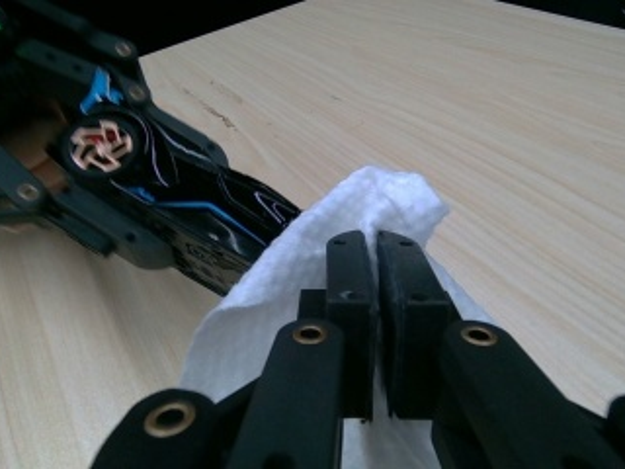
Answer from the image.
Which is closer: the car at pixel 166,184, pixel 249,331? pixel 249,331
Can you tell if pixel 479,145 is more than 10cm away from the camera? yes
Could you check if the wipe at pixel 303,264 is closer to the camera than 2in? no
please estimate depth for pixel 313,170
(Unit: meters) 0.271
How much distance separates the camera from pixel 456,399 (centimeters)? 6.4
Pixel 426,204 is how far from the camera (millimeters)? 136
